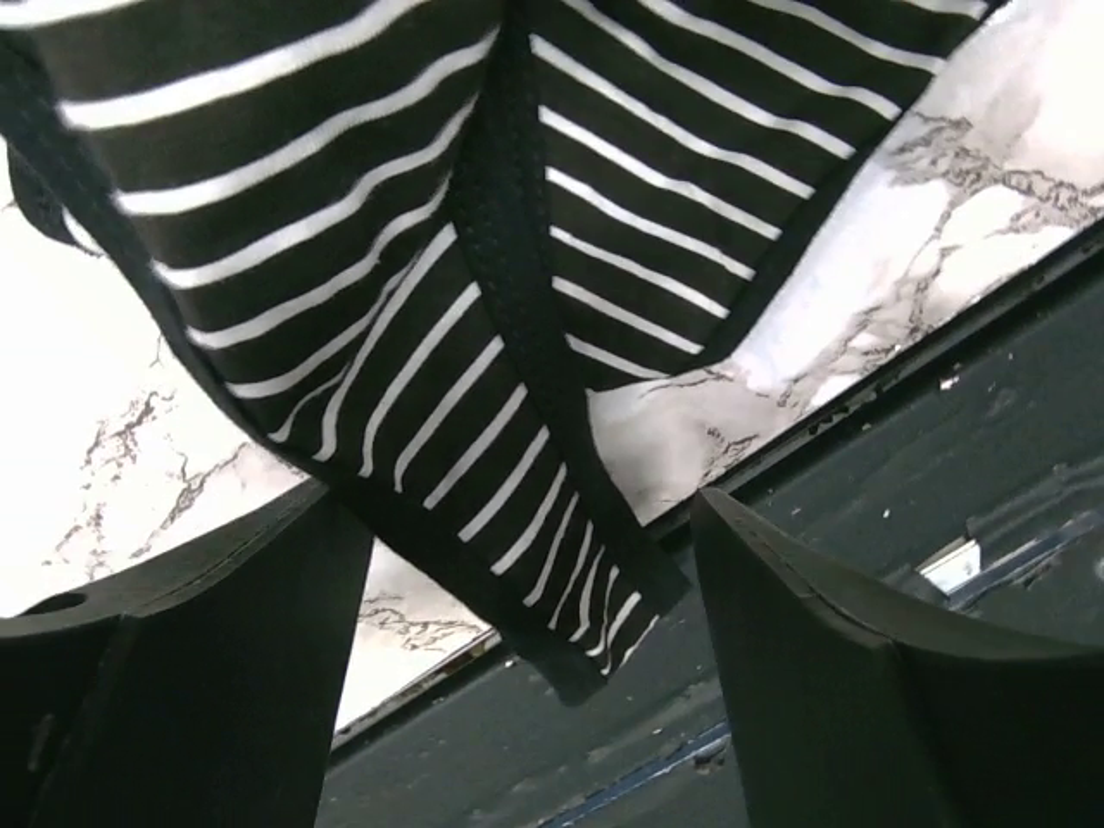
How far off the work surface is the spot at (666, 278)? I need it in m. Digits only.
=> 0.02
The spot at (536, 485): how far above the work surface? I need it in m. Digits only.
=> 0.03
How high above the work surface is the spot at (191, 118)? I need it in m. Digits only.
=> 0.07
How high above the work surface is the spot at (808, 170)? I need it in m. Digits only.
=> 0.02
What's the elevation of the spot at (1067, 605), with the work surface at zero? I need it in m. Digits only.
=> 0.00
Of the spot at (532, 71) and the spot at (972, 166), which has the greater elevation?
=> spot at (532, 71)
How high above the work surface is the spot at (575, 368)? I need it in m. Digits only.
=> 0.02
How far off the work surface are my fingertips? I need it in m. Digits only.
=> 0.02
